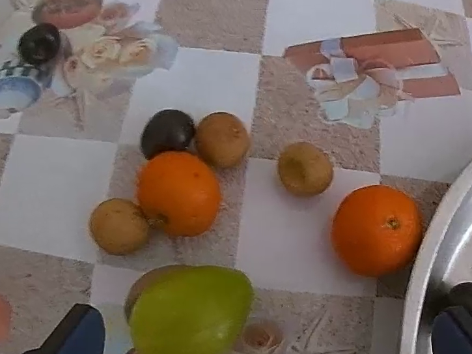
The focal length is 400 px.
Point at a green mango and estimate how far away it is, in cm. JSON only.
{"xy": [189, 316], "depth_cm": 14.2}
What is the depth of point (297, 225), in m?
0.19
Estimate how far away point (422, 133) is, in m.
0.21
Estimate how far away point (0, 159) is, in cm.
18.9
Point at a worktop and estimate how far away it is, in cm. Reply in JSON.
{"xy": [206, 6], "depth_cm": 22.2}
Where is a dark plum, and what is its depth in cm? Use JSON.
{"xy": [166, 133], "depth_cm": 17.4}
